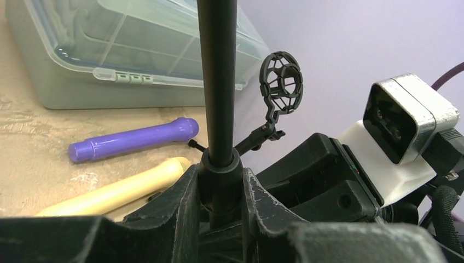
[request] From the camera's perspective, if the gripper moves sideways to knock the cream plastic microphone at (x=105, y=199) aside, is the gripper side closest to the cream plastic microphone at (x=105, y=199) its left or right?
[reply] left
[request] If this picture were projected onto a translucent screen, which side would the cream plastic microphone at (x=105, y=199) be on for someone watching from behind it: right or left?
[reply] right
[request] Rotate this image 180 degrees: would the cream plastic microphone at (x=105, y=199) then appear higher than the purple microphone at (x=100, y=147)?
[reply] yes
